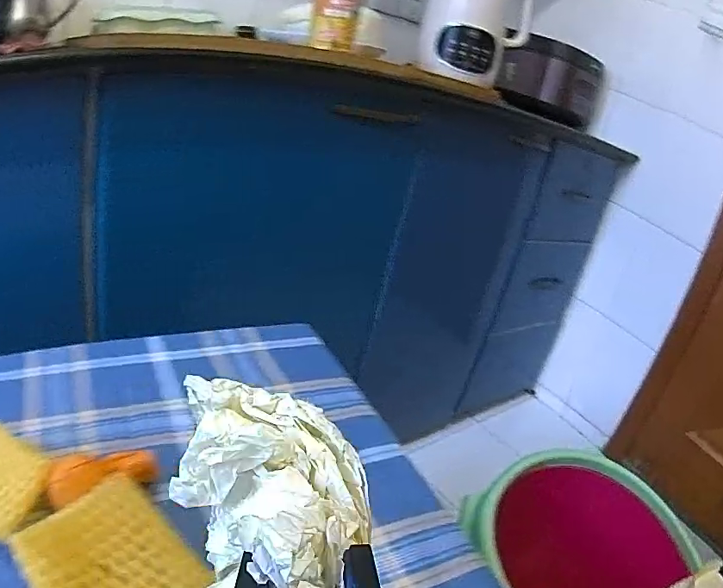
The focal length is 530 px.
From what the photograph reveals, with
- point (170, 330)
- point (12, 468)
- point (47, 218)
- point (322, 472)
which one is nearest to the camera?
point (322, 472)

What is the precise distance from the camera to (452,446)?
1.250 metres

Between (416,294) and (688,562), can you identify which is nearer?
(688,562)

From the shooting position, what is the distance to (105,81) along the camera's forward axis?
1.530 feet

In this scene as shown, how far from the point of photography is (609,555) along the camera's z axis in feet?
1.437

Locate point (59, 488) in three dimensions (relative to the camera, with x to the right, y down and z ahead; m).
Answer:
(-0.153, 0.092, 0.224)

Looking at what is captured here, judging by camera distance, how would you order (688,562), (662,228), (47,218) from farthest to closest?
(662,228) → (47,218) → (688,562)

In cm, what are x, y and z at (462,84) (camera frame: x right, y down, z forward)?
(15.7, -32.9, 77.2)

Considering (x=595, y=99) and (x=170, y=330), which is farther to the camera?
(x=595, y=99)

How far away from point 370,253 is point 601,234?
2.717ft

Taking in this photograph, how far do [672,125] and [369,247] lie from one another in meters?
0.930

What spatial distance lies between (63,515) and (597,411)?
4.835 feet

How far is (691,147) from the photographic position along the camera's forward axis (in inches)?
44.10

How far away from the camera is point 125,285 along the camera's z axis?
58.0 centimetres

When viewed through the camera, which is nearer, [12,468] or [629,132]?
[12,468]

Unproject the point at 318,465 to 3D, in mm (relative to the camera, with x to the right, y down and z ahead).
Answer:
(-10, 41, 123)

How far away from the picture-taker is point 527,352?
1.388 metres

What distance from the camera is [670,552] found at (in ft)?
1.282

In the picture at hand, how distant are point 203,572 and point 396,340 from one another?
0.764 m

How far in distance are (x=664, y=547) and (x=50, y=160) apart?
27.67 inches

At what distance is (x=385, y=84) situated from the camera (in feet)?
2.271

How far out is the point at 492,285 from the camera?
3.644 ft

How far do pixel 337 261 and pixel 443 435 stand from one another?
0.677 meters
